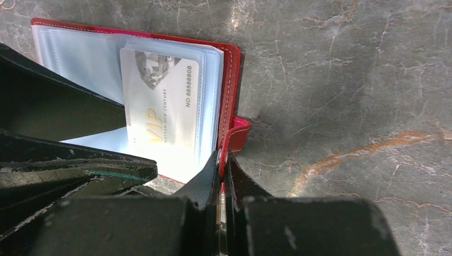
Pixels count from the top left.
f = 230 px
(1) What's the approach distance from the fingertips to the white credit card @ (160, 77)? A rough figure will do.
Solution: The white credit card @ (160, 77) is 0.03 meters ahead.
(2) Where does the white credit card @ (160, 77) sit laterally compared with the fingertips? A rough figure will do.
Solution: My estimate is 0.04 meters left.
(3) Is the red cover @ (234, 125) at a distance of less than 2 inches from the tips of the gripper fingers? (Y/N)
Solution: Y.
